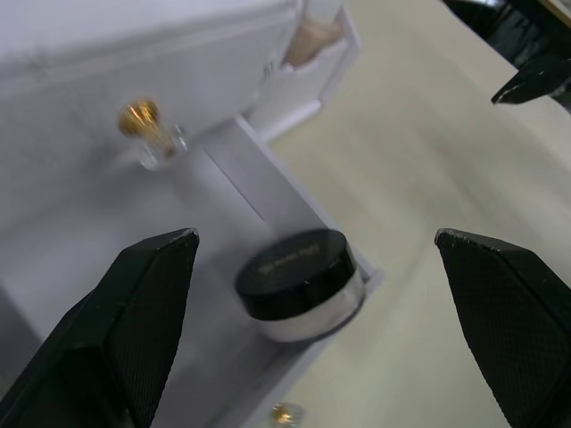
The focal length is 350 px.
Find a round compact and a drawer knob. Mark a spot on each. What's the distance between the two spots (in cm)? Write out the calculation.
Round compact: at (302, 289), depth ≈ 14.0 cm
Drawer knob: at (139, 118), depth ≈ 12.7 cm
Difference in the image plane ≈ 8.8 cm
Depth difference = 14.0 - 12.7 = 1.3 cm
Straight-line distance = sqrt(difference in the image plane^2 + depth difference^2) = sqrt(8.8^2 + 1.3^2) = 8.9 cm
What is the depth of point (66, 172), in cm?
11.9
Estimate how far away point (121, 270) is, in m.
0.068
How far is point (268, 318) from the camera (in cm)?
14.7
